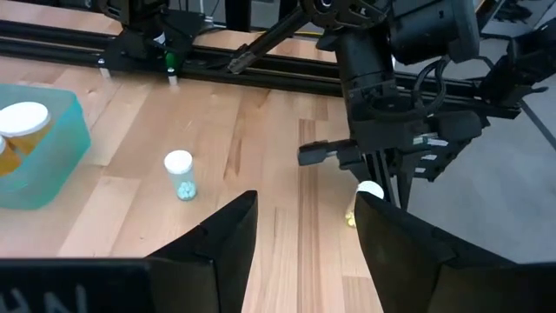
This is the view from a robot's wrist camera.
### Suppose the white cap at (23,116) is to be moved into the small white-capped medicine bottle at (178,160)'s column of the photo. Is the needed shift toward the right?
yes

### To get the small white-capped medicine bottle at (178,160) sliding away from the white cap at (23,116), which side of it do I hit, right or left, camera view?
left

